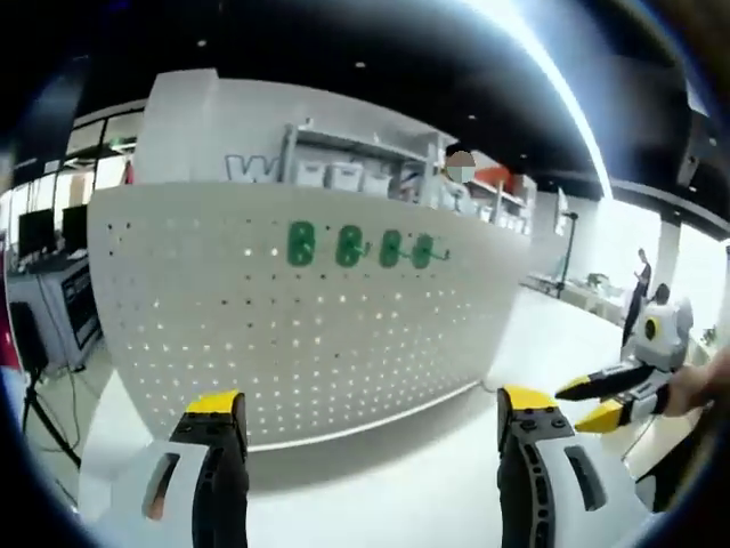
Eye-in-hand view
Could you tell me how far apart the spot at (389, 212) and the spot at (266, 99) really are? 276.9 cm
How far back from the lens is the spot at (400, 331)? 33.0 cm
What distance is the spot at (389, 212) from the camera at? 26.3 cm
